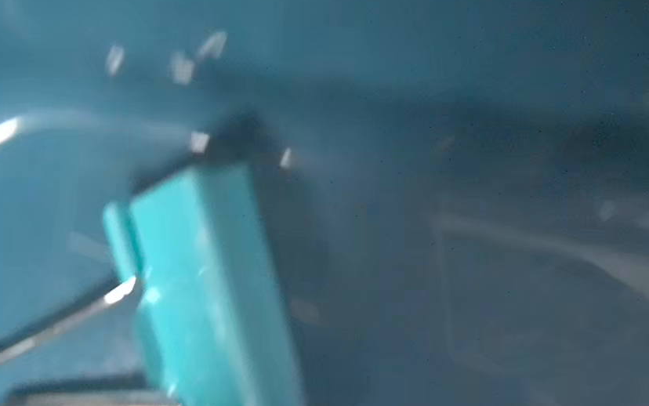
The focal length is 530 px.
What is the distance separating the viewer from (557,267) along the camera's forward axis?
95mm

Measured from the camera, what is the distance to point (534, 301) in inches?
3.74

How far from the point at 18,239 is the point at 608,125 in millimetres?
105

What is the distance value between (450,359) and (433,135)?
3.6 centimetres

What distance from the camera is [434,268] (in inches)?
3.77

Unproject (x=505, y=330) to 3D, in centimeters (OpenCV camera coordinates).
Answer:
(2.9, 2.0, 9.5)

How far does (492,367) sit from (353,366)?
2.3 centimetres

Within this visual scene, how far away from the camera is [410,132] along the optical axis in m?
0.093

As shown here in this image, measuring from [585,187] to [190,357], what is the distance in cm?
6.9

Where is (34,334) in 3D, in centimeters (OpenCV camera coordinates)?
(-6.0, 2.6, 10.0)

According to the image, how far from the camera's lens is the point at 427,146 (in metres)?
0.094

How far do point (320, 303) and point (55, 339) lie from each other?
0.055 m

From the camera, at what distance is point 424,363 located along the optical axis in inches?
3.78

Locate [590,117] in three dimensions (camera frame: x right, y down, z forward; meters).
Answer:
(0.039, -0.012, 0.092)

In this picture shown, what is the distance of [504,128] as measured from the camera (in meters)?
0.093

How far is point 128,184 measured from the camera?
0.309 feet

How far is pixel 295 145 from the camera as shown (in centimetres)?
9.3
